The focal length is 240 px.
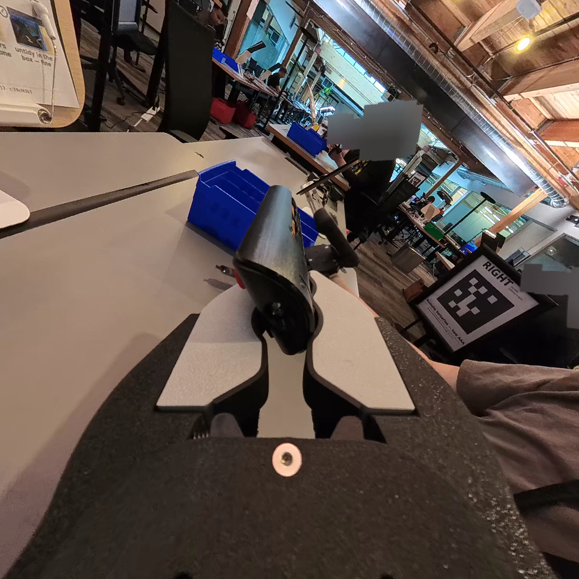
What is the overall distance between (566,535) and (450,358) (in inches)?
25.38

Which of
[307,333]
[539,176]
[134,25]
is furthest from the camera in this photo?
[539,176]

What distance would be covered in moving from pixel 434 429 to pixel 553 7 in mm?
5368

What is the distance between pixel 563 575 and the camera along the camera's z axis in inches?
8.94

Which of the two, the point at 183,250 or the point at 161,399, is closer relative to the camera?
the point at 161,399

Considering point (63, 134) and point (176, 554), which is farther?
point (63, 134)

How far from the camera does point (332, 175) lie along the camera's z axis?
0.80 m

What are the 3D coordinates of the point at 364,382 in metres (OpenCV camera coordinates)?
(0.021, 0.027, 0.070)

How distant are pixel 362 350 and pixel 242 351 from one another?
0.04 meters

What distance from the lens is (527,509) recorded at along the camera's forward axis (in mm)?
262

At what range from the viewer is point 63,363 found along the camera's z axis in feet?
0.76

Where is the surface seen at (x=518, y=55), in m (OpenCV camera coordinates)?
(3.539, -3.618, 3.749)

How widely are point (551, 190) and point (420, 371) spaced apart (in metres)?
7.33

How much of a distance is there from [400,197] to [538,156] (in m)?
4.75

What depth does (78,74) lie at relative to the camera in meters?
0.27

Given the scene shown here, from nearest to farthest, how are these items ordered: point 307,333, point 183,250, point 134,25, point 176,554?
point 176,554 → point 307,333 → point 183,250 → point 134,25

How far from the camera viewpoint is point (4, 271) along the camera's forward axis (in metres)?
0.25

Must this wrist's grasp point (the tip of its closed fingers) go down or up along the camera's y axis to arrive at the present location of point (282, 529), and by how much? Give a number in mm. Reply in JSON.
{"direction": "down", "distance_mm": 48}

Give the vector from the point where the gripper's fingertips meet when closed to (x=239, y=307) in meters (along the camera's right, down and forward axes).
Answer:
(-0.019, 0.015, -0.046)

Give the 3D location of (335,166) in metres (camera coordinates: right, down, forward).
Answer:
(0.424, -1.137, 2.254)

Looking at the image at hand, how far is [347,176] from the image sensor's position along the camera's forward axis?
2008 mm

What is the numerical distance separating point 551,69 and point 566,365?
4873 millimetres

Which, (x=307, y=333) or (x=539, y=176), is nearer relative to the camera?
(x=307, y=333)

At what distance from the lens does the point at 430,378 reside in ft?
0.23

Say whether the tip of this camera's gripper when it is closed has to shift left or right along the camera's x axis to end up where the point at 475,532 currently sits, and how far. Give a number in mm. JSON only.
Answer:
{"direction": "right", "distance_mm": 32}

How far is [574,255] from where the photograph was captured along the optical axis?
4880 millimetres

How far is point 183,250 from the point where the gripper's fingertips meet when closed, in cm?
35.0
